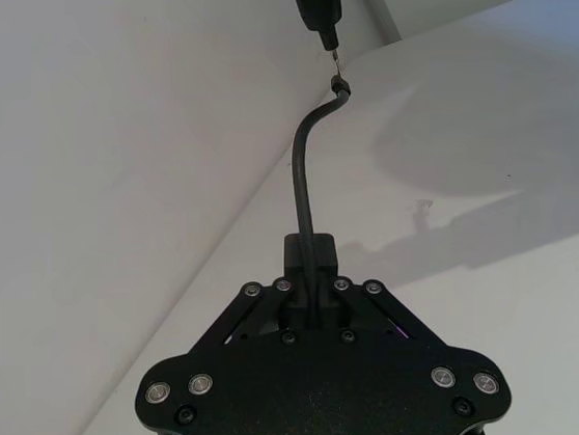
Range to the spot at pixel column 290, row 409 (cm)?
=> Measured from the camera, the spot at pixel column 290, row 409 is 10.4 centimeters away.
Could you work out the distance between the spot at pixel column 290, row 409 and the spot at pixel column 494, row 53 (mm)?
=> The spot at pixel column 290, row 409 and the spot at pixel column 494, row 53 are 716 millimeters apart.
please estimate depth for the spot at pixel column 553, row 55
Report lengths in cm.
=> Along the camera's viewing axis, the spot at pixel column 553, row 55 is 56.2 centimeters out.
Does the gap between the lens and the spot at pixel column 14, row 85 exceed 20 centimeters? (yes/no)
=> yes
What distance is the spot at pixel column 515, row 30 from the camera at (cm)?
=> The camera is separated from the spot at pixel column 515, row 30 by 67.7 centimeters.
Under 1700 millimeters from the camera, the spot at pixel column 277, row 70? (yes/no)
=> yes
